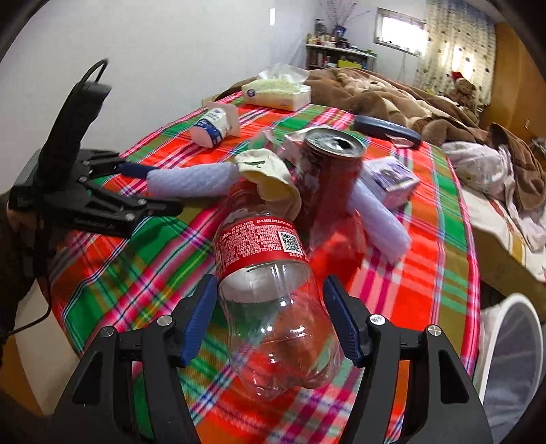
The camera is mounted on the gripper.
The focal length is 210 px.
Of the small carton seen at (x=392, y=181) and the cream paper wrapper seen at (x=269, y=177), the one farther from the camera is the small carton.
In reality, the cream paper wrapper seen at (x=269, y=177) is 3.1 cm wide.
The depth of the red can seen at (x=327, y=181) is 14.1 cm.
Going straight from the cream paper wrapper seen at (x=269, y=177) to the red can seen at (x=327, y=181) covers 4.5 cm.
